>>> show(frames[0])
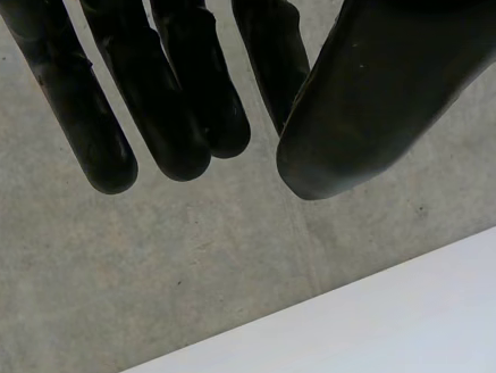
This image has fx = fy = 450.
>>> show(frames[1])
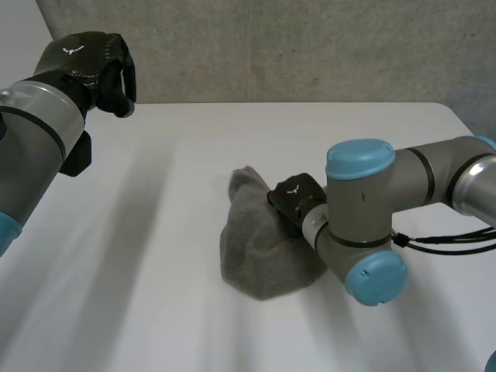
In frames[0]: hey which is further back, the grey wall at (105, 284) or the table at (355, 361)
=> grey wall
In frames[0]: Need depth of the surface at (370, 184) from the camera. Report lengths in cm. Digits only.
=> 73.3
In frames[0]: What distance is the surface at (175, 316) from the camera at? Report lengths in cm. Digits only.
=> 68.8
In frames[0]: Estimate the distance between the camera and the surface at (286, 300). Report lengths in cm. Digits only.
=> 72.4
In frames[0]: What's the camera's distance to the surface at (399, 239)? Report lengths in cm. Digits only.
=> 75.7
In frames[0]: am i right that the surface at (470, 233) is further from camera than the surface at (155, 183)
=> yes
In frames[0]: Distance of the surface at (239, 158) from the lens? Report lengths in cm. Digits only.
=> 68.3
